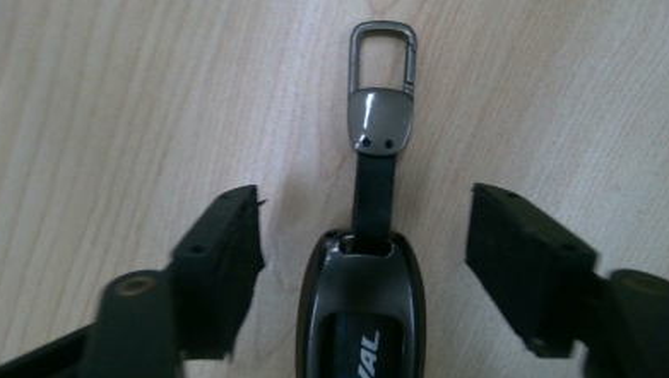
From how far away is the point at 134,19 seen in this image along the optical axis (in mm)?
124

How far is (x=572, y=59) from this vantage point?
0.392 feet

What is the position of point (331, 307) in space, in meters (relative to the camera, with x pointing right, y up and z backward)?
(-0.001, -0.035, -0.111)

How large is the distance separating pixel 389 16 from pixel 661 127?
3.71 inches

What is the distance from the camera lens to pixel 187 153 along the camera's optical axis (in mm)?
128

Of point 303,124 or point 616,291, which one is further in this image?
point 303,124

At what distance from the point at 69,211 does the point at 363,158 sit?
0.11m

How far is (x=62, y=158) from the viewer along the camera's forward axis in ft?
0.42

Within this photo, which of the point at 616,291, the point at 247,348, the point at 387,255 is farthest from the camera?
the point at 247,348

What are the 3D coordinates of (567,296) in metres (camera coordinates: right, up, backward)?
(0.043, -0.020, -0.069)

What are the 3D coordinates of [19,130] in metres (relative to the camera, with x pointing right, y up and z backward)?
(-0.112, 0.021, -0.129)

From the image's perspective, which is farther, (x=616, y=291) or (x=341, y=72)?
(x=341, y=72)

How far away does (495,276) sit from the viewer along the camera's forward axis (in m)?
0.09

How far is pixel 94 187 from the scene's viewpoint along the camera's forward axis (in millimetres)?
130

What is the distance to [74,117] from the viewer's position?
5.04 inches

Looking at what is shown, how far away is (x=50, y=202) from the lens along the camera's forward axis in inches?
5.17

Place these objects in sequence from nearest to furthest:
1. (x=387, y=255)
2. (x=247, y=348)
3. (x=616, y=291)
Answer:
(x=616, y=291) < (x=387, y=255) < (x=247, y=348)

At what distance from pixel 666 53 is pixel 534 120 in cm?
4.4

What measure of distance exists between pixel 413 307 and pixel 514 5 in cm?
10.0

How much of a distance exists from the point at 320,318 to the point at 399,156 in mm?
58

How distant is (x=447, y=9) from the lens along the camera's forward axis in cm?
12.0
